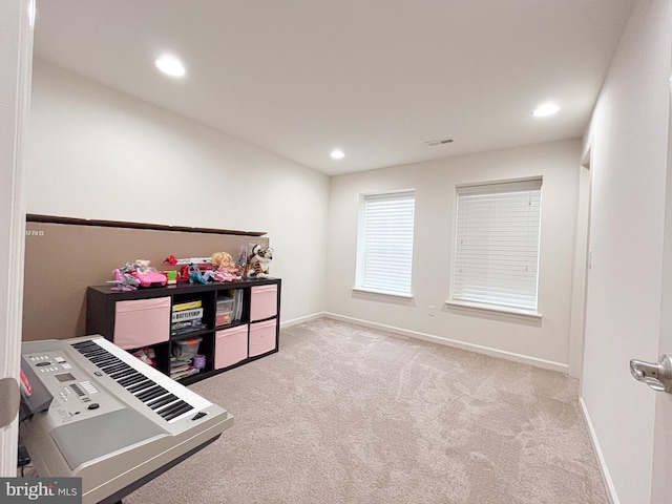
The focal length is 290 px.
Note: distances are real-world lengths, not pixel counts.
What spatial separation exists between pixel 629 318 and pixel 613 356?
1.09 feet

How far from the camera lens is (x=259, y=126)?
2957 mm

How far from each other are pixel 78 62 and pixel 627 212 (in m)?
3.44

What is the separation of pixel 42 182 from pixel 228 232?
1.47 metres

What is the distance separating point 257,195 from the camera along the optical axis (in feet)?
11.9

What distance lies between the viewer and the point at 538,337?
304 centimetres

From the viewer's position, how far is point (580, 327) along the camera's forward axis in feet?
9.04

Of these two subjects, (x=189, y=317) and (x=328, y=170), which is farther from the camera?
(x=328, y=170)

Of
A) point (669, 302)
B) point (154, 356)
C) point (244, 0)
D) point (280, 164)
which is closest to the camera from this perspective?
point (669, 302)

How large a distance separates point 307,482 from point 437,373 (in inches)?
68.0

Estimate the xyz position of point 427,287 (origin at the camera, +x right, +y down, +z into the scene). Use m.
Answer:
(1.20, 0.46, 3.78)

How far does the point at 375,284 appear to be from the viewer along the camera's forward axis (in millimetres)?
4418

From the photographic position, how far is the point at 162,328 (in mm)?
2242

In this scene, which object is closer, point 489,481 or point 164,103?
point 489,481

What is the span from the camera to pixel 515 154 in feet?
10.5

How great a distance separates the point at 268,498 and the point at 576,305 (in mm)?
3100

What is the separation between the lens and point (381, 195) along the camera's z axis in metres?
4.38

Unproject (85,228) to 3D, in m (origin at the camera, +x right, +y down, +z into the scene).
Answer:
(-1.85, -0.17, 2.13)

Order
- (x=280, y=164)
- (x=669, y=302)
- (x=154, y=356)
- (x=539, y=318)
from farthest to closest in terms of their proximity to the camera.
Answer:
(x=280, y=164)
(x=539, y=318)
(x=154, y=356)
(x=669, y=302)

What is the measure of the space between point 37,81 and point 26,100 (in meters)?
2.39

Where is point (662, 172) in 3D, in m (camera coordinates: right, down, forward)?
(1.17, -0.28, 1.03)

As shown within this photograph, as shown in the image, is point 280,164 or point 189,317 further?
point 280,164

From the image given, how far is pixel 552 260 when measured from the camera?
2982 millimetres
